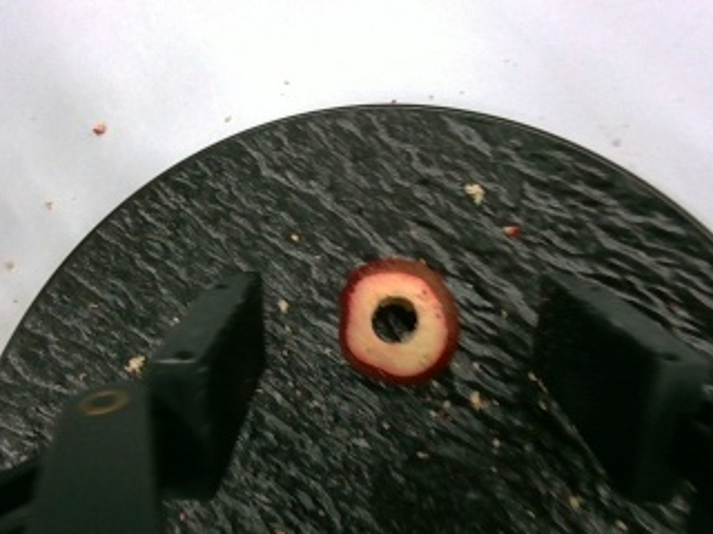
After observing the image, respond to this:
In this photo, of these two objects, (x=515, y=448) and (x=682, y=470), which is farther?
(x=515, y=448)

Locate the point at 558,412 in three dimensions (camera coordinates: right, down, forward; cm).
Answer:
(5.0, 3.6, 11.9)

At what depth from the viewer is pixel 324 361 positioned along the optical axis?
132mm

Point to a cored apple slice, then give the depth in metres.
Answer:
(399, 323), 0.114 metres

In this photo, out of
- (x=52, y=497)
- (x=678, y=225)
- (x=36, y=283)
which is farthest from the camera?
(x=36, y=283)

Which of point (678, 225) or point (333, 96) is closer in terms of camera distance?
point (678, 225)

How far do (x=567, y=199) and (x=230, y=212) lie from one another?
91mm

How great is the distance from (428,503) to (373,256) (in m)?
0.065

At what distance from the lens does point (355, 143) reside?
0.439 ft

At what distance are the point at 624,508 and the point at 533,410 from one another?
0.029 meters

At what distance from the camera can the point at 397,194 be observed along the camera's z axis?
0.133 m

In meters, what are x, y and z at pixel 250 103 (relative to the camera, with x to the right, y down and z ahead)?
(-0.036, -0.057, 0.167)

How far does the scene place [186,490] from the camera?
0.225ft

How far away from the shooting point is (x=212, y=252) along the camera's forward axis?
0.137 meters

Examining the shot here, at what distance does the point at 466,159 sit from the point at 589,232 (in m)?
0.036

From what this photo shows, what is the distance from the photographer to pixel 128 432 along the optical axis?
57 mm

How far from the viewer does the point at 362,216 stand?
13.4 centimetres

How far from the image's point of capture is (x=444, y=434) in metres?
0.123
